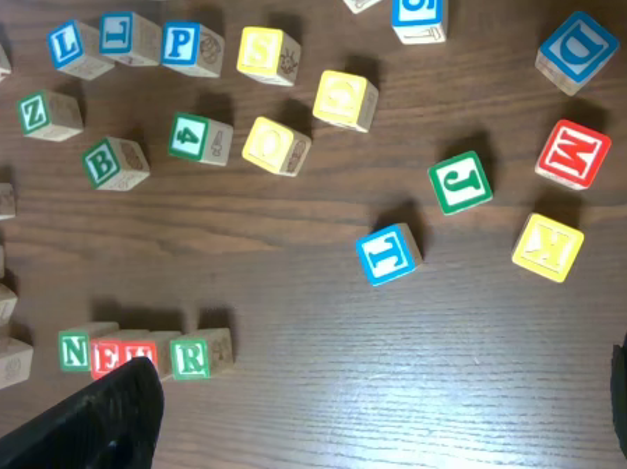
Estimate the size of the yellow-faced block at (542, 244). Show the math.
Real span ≈ 3.1 cm
Opposite edges: (521, 236), (575, 259)
Span in the image = √((575 - 521)² + (259 - 236)²) = 59 px
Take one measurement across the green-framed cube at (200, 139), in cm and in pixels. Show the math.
Real span ≈ 3.1 cm
Opposite edges: (195, 161), (206, 118)
Span in the image = √((206 - 195)² + (161 - 118)²) = 44 px
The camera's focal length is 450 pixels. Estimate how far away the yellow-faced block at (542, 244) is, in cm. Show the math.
Distance = focal length × real span / span in the image = 450 × 3.1 / 59 = 23.6 cm
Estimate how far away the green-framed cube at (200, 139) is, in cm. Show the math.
Distance = focal length × real span / span in the image = 450 × 3.1 / 44 = 31.7 cm
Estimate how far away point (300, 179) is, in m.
0.323
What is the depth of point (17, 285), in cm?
39.9
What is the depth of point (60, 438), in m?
0.067
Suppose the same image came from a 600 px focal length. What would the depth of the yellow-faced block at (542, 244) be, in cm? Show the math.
Distance = focal length × real span / span in the image = 600 × 3.1 / 59 = 31.5 cm
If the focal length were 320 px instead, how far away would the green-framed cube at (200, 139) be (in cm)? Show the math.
Distance = focal length × real span / span in the image = 320 × 3.1 / 44 = 22.5 cm
